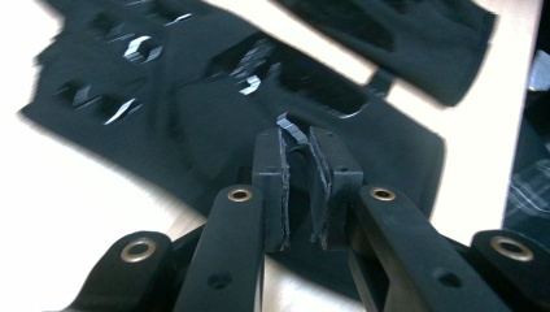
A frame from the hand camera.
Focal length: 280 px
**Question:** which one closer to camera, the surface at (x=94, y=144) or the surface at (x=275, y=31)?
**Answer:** surface at (x=94, y=144)

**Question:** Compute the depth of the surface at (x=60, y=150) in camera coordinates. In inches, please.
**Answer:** 4.6

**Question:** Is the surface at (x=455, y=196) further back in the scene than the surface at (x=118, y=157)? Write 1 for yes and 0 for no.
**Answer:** 1

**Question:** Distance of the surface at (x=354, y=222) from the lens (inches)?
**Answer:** 2.9

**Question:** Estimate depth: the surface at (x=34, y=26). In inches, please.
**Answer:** 5.2

